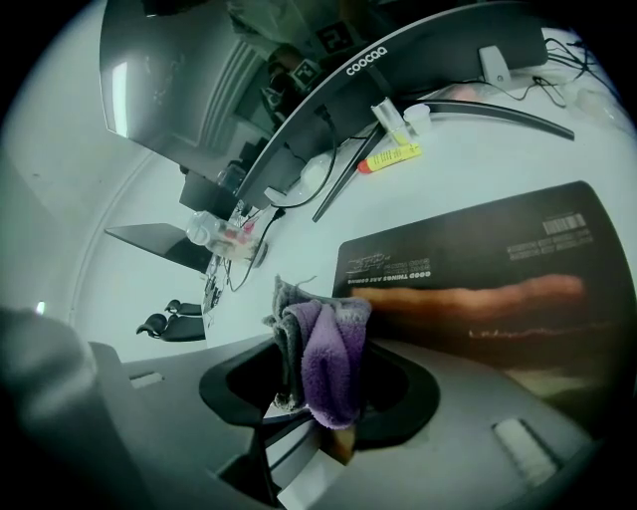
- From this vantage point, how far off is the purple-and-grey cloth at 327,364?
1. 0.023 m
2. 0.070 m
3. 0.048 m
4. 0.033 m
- 2.
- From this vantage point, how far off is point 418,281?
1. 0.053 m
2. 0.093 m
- 2.
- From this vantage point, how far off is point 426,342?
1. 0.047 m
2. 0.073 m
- 2.
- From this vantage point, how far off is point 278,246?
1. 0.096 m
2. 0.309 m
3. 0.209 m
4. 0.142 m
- 2.
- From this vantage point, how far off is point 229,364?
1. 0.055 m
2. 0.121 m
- 1.
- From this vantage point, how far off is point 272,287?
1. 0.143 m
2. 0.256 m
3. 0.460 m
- 2.
